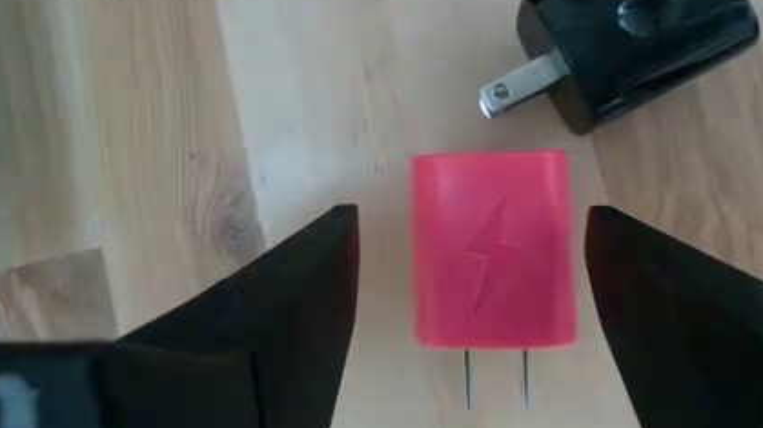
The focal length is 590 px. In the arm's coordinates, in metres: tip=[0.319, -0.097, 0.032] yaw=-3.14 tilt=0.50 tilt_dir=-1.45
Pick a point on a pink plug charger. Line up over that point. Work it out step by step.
Pink plug charger: pixel (496, 250)
Where the gripper would land: (477, 235)
Gap right in the image ≈ 0.004 m
Gap up in the image ≈ -0.003 m
Image right, in the arm's axes = (cos(yaw), sin(yaw)) = (cos(-3.14), sin(-3.14)) = (-1.000, -0.002)
Image up, in the arm's axes = (-sin(yaw), cos(yaw)) = (0.002, -1.000)
Move = gap right × image right + gap up × image up = 0.004 × (-1.000, -0.002) + (-0.003) × (0.002, -1.000) = (-0.004, 0.003) m
Target = tip + move = (0.319, -0.097) + (-0.004, 0.003) = (0.315, -0.094) m
Distance to move = √((-0.004)² + 0.003²) = 0.005 m
Lined up already (within 0.02 m)? 0.005 < 0.02, so yes
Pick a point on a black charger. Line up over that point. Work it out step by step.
Black charger: pixel (636, 20)
Where the gripper would land: (477, 235)
Gap right in the image ≈ 0.032 m
Gap up in the image ≈ 0.042 m
Image right, in the arm's axes = (cos(yaw), sin(yaw)) = (cos(-3.14), sin(-3.14)) = (-1.000, -0.002)
Image up, in the arm's axes = (-sin(yaw), cos(yaw)) = (0.002, -1.000)
Move = gap right × image right + gap up × image up = 0.032 × (-1.000, -0.002) + 0.042 × (0.002, -1.000) = (-0.032, -0.042) m
Target = tip + move = (0.319, -0.097) + (-0.032, -0.042) = (0.287, -0.139) m
Distance to move = √((-0.032)² + (-0.042)²) = 0.053 m
Lined up already (within 0.02 m)? 0.053 ≥ 0.02, so no
